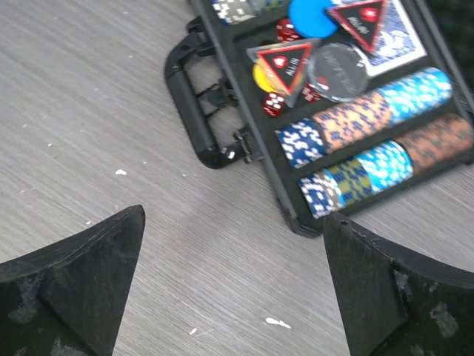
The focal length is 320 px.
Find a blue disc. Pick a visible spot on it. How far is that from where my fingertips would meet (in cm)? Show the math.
Where the fingertips would meet: pixel (231, 215), depth ≈ 14.9 cm
Blue disc: pixel (313, 24), depth ≈ 31.3 cm
Ahead = object depth − fingertip depth = 31.3 − 14.9 = 16.4 cm
Right of the fingertips ≈ 7.7 cm
Down from the fingertips ≈ -16.9 cm
Total distance = √(ahead² + right² + down²) = √(16.4² + 7.7² + (-16.9)²) = 24.8 cm
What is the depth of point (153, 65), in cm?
36.2
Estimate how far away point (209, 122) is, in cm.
35.7
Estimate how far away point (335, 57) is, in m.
0.31
